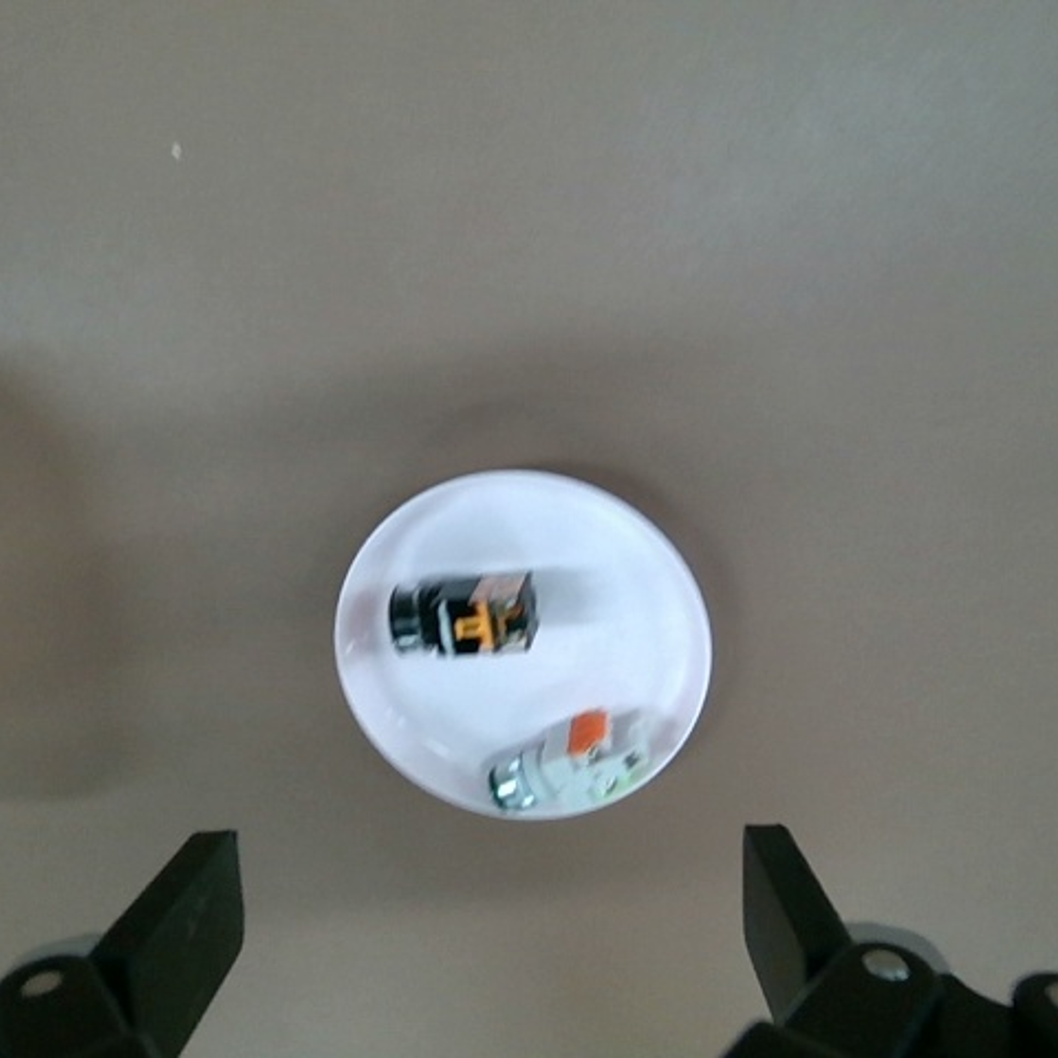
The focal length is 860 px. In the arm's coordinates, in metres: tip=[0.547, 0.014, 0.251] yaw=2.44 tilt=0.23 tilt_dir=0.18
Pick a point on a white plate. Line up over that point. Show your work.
White plate: at (622, 644)
Where the gripper would land: (596, 507)
Gap right in the picture ≈ 0.013 m
Gap up in the picture ≈ -0.071 m
Picture right, in the arm's axes = (cos(yaw), sin(yaw)) = (cos(2.44), sin(2.44)) = (-0.764, 0.645)
Picture up, in the arm's axes = (-sin(yaw), cos(yaw)) = (-0.645, -0.764)
Move = gap right × picture right + gap up × picture up = 0.013 × (-0.764, 0.645) + (-0.071) × (-0.645, -0.764) = (0.036, 0.063) m
New position = tip + move = (0.547, 0.014) + (0.036, 0.063) = (0.583, 0.077) m
Length of the move = √(0.036² + 0.063²) = 0.073 m
Lined up already (within 0.02 m)? 0.073 ≥ 0.02, so no
